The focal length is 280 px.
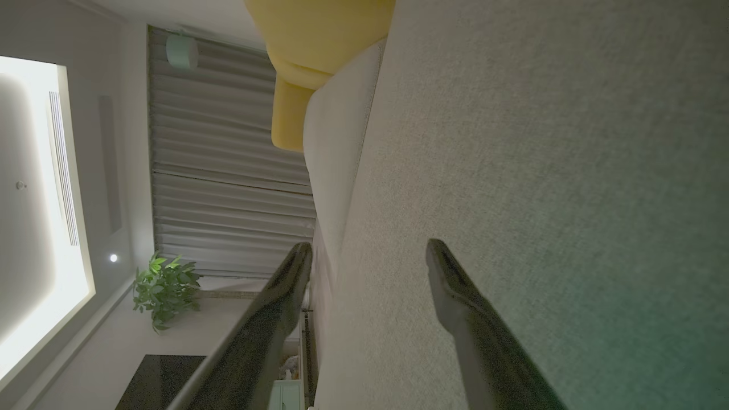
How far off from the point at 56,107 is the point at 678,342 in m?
3.421

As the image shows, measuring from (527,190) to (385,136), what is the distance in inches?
7.50

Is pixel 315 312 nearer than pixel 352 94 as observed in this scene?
No

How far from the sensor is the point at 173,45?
2.508 m

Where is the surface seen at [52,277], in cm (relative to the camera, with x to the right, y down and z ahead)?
(-275.0, 43.7, 235.0)

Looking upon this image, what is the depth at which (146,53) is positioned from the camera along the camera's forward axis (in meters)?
2.846

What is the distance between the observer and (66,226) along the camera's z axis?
7.936 ft

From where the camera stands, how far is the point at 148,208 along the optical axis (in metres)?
3.385

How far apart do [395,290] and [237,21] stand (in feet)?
8.401

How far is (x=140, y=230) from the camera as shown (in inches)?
135.87

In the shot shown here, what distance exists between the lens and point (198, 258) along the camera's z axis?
3.831 m

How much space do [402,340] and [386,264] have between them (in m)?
0.063

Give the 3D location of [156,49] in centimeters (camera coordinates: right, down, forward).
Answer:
(-223.5, -191.8, 291.5)

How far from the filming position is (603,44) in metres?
0.098

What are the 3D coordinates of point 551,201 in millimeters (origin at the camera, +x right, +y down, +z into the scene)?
(76, -11, 114)

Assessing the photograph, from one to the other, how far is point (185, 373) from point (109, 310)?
1385 millimetres

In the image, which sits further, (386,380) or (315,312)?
(315,312)

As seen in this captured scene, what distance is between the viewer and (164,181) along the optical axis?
133.90 inches

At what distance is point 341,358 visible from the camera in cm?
35.1

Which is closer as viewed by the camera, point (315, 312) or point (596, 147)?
point (596, 147)

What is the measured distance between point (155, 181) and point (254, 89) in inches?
65.36

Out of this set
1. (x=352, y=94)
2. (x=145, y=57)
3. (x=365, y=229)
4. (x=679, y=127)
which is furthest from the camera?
(x=145, y=57)

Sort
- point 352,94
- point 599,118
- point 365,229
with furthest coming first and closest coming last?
point 352,94, point 365,229, point 599,118
